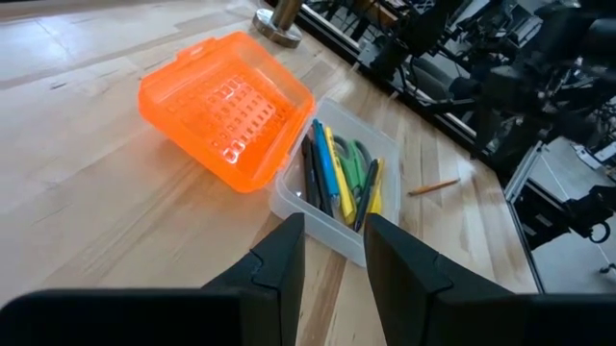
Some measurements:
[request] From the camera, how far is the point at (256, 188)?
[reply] About 28.4 cm
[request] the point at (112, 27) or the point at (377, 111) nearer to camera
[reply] The point at (112, 27)
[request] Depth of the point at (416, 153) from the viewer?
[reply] About 57.5 cm
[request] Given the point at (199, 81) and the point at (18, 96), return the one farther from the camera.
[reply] The point at (199, 81)
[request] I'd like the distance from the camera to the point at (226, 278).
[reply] About 6.4 cm
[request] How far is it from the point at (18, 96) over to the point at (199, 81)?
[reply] About 15.5 cm
